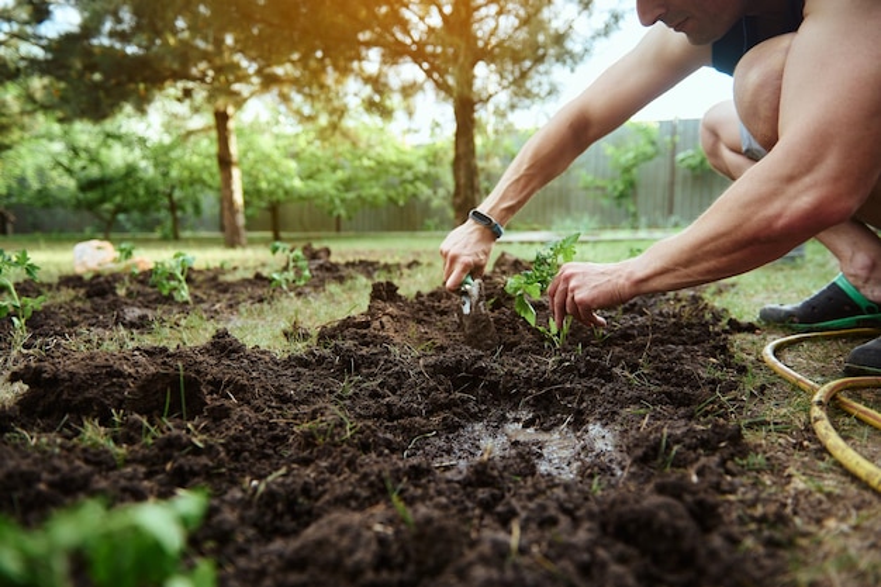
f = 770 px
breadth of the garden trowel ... 0.06 meters
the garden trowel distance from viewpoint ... 1.74 meters
